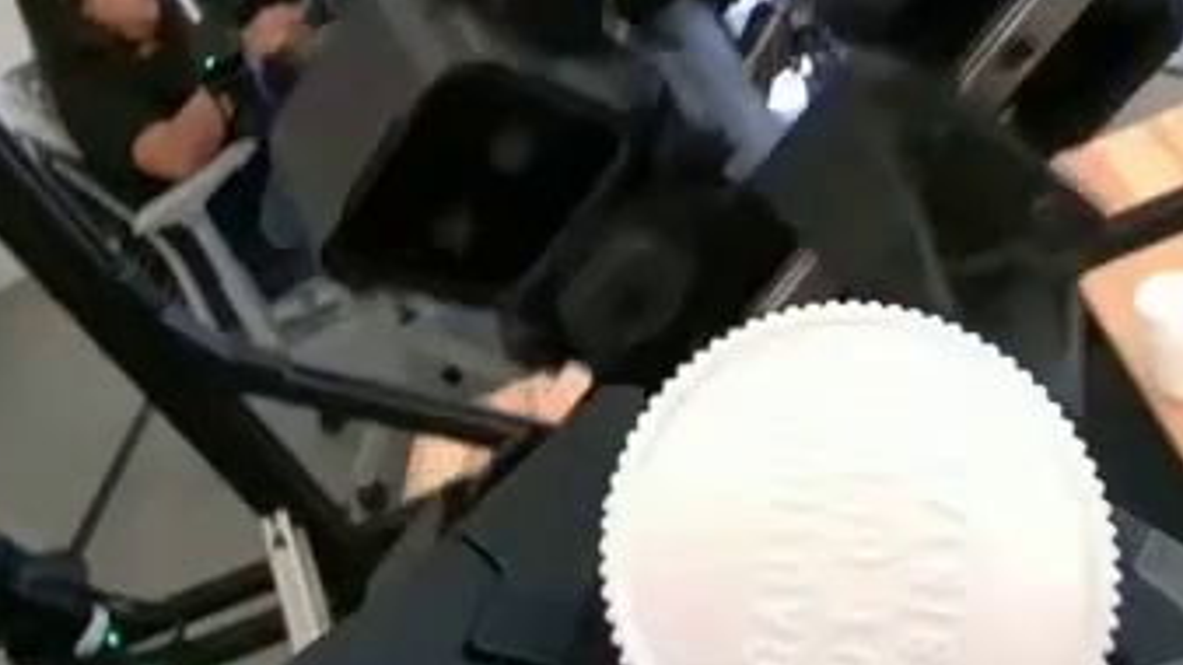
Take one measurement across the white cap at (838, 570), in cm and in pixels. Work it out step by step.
Physical span ≈ 2.8 cm
Edges: (603, 570), (1118, 570)
Span in the image = 1118 − 603 = 515 px
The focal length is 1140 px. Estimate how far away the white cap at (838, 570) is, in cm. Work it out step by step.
Distance from the camera = focal length × physical span ÷ span in the image = 1140 × 2.8 ÷ 515 = 6.2 cm
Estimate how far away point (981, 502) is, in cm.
6.3
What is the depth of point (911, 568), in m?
0.062
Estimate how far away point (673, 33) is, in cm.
24.5
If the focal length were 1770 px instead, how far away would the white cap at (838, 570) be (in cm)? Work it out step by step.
Distance from the camera = focal length × physical span ÷ span in the image = 1770 × 2.8 ÷ 515 = 9.6 cm
